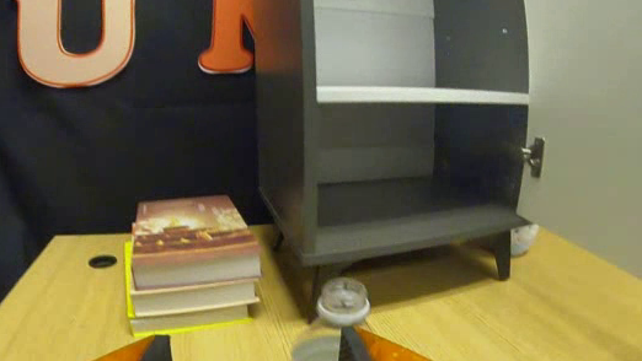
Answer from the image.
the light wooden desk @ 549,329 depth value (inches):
18.6
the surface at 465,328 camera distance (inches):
19.8
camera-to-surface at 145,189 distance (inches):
32.6
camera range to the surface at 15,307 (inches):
17.8
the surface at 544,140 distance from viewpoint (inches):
20.0
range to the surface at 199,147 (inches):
32.8
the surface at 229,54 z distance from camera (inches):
31.2
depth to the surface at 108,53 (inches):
28.3
